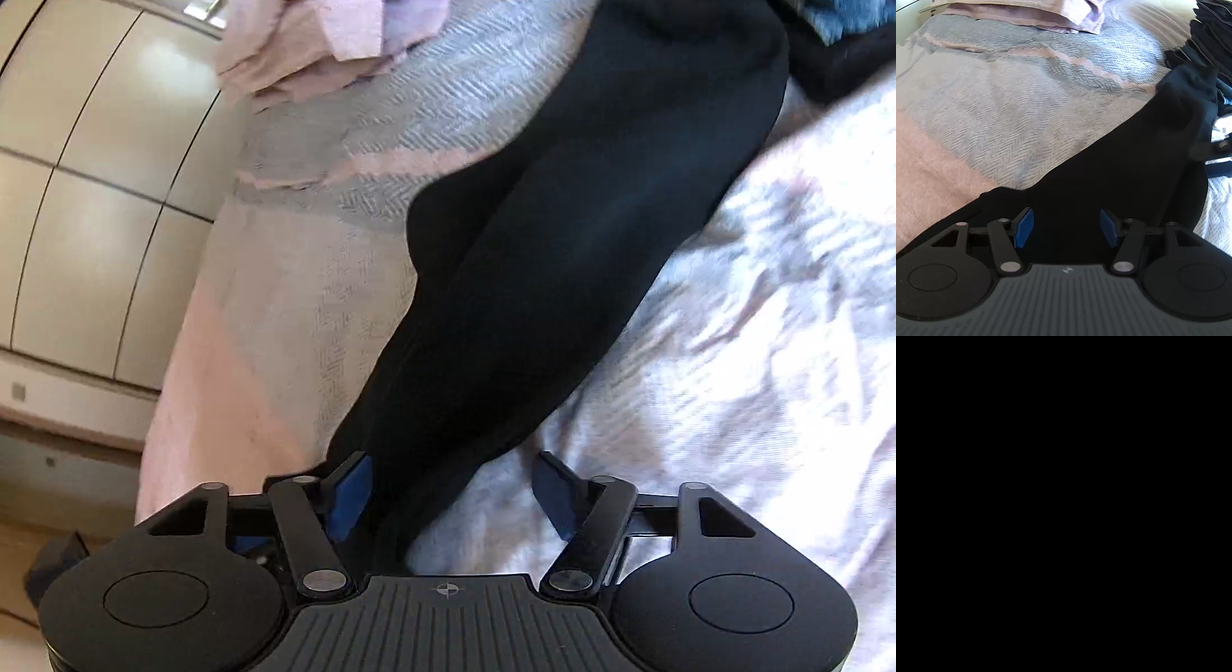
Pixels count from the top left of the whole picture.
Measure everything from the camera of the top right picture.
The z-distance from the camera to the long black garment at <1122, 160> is 19.1 cm.
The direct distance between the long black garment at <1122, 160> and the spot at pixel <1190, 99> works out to 14.2 cm.
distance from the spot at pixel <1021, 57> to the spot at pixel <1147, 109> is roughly 24.5 cm
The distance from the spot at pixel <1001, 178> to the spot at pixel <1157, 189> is 15.8 cm.
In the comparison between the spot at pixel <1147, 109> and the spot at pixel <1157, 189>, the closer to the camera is the spot at pixel <1157, 189>.
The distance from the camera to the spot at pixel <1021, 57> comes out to 31.2 cm.
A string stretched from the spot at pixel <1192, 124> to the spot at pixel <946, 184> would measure 29.5 cm.
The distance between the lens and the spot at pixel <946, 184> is 18.8 cm.
